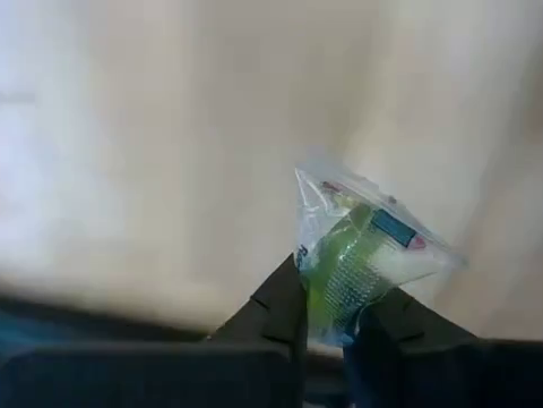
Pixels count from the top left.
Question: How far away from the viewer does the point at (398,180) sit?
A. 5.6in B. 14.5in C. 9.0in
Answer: A.

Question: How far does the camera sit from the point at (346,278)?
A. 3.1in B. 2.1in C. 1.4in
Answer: A.

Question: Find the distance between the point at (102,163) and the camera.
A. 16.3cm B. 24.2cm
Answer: A.

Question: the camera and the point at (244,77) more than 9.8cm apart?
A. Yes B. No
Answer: A.

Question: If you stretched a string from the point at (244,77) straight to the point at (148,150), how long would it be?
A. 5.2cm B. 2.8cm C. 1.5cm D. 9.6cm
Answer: A.

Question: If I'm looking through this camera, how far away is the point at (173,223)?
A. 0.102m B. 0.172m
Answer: B.

